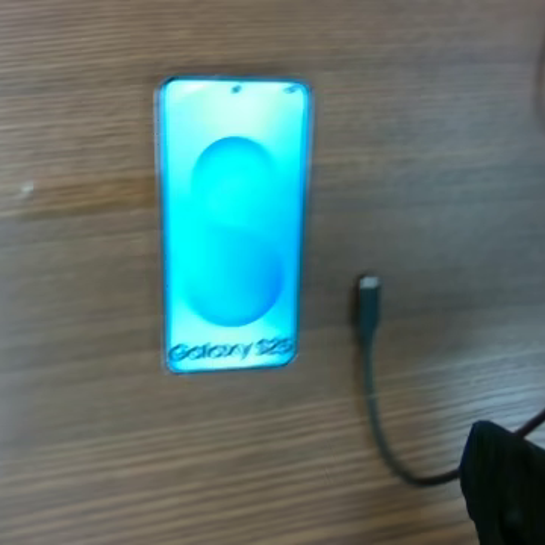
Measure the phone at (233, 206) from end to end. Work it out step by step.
Actual size ~ 14.3 cm
Edge pixels: (233, 79), (233, 368)
Apparent size = 368 - 79 = 289 px
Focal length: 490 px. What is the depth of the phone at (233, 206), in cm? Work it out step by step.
Distance = focal length * actual size / apparent size = 490 * 14.3 / 289 = 24.2 cm
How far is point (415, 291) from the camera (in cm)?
27.9
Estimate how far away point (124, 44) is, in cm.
21.6
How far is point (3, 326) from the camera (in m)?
0.24
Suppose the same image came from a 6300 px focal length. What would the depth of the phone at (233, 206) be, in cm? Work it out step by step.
Distance = focal length * actual size / apparent size = 6300 * 14.3 / 289 = 311.7 cm
